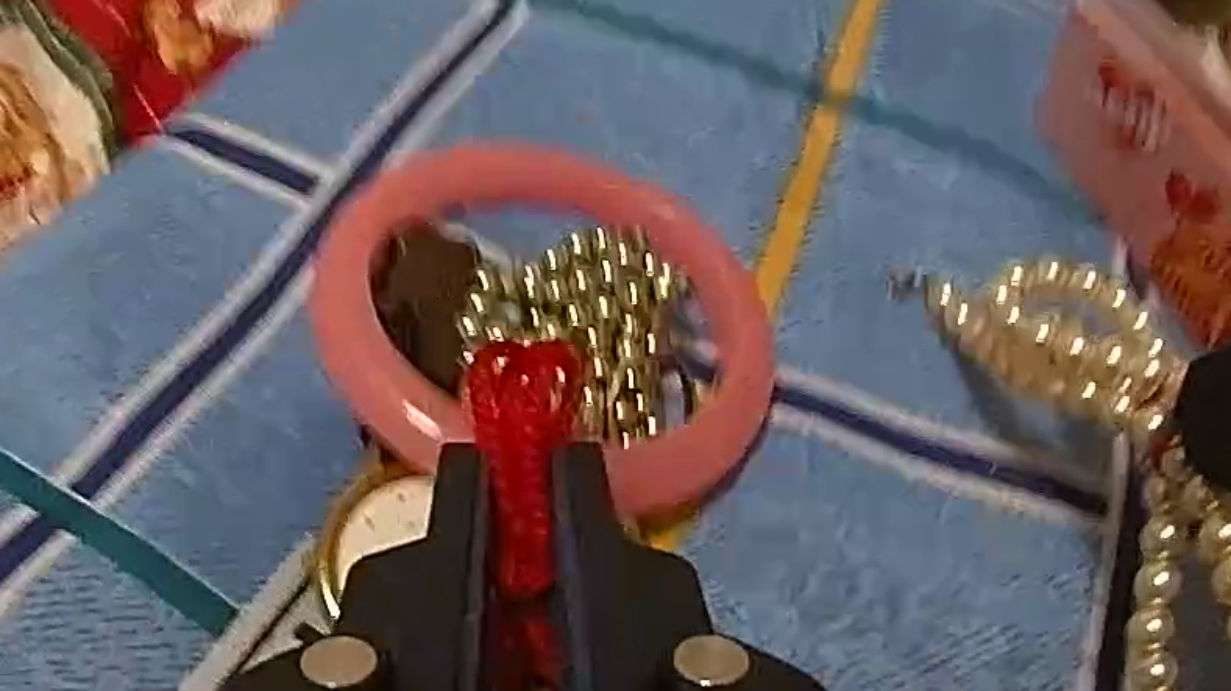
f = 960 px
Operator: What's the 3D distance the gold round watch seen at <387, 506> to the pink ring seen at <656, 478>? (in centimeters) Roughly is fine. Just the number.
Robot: 4
